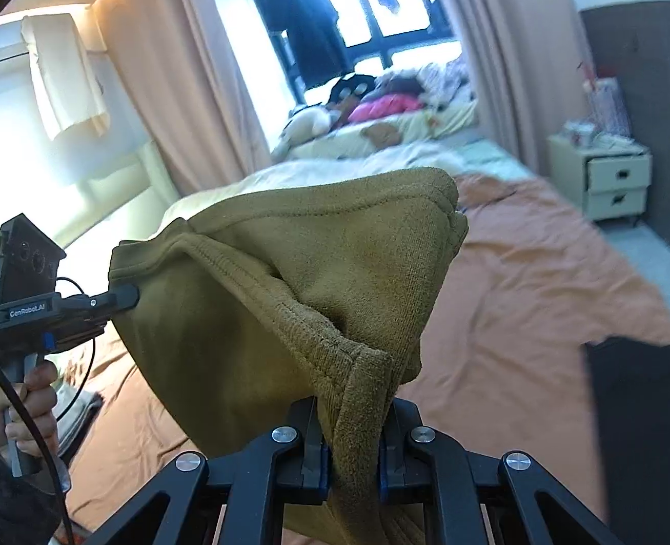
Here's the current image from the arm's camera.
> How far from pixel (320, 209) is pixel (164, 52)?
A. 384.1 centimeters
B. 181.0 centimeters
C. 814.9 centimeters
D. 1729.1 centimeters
B.
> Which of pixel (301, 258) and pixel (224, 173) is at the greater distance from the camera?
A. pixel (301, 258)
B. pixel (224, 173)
B.
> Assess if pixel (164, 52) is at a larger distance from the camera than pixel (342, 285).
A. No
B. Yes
B.
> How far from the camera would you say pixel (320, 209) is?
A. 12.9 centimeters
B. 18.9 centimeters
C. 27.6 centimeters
A.
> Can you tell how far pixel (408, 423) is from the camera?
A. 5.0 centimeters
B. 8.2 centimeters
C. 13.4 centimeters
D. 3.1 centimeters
B.
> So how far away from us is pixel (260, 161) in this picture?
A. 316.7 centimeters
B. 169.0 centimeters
B.
